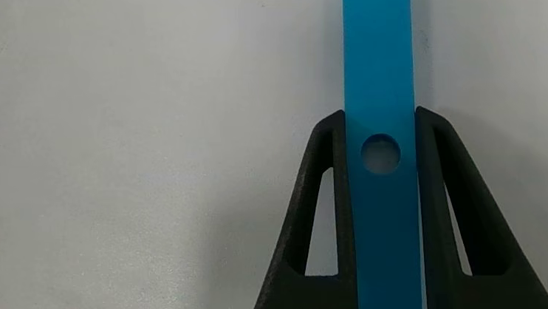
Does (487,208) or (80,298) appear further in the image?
(80,298)

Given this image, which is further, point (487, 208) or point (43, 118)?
point (43, 118)

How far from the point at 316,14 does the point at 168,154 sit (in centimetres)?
5.4

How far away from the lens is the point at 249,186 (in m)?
0.126

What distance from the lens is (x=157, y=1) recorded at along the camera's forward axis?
0.446 feet

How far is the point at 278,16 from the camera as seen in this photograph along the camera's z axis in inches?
5.15

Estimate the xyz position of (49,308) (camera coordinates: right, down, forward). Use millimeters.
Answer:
(-55, 38, 128)

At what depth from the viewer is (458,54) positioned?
123 mm

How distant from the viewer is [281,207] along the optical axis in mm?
124

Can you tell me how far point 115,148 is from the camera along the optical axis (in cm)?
13.2

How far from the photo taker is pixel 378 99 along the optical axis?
11.9cm

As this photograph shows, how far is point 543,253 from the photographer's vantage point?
0.113 meters

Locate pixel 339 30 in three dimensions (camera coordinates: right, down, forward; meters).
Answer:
(0.018, -0.033, 0.128)

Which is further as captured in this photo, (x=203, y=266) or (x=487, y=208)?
(x=203, y=266)

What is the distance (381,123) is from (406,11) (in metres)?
0.030

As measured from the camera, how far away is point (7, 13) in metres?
0.141

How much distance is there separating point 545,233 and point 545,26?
0.055 meters

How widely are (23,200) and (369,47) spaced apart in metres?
0.097

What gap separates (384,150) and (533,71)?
4.6 centimetres

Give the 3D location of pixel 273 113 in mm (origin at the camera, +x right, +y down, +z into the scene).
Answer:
(0, -11, 128)

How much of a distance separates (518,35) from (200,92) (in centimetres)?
8.7
